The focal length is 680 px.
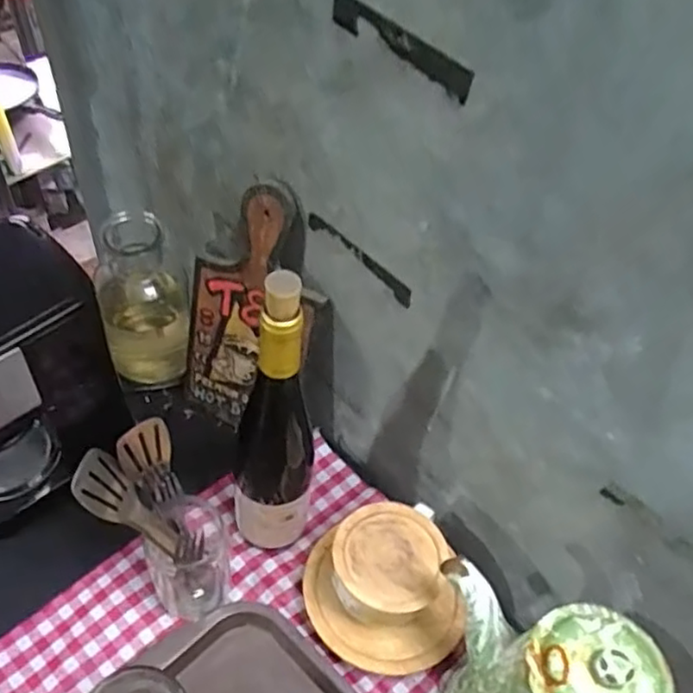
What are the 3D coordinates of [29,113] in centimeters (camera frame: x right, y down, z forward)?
(-80.3, -58.7, 172.0)

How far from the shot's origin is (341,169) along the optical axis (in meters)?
0.55

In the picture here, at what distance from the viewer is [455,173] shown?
470 mm

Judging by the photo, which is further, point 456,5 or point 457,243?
point 457,243

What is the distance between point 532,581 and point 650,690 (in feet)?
0.65

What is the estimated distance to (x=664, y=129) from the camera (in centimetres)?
36.4

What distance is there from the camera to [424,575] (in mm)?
573

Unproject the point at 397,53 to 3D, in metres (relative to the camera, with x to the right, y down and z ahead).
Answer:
(0.030, -0.185, 0.463)

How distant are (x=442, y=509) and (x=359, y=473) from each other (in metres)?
0.11

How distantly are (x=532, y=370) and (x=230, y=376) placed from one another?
0.33m

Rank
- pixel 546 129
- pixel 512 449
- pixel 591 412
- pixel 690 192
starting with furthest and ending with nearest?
pixel 512 449
pixel 591 412
pixel 546 129
pixel 690 192

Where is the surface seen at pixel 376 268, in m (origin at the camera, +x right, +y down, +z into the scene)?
(0.023, -0.063, 0.579)

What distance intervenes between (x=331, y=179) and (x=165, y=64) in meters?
0.23

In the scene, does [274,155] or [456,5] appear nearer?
[456,5]

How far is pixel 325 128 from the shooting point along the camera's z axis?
0.55 meters

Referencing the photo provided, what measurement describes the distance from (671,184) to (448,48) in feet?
0.49

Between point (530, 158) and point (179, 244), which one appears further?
point (179, 244)

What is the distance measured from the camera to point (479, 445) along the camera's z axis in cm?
59.9

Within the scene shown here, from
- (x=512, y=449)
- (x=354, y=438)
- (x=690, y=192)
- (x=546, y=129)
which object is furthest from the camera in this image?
(x=354, y=438)

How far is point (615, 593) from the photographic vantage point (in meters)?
0.55

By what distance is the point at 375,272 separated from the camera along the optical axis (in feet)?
1.92

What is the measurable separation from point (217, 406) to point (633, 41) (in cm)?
52.4

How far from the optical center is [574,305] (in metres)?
0.45
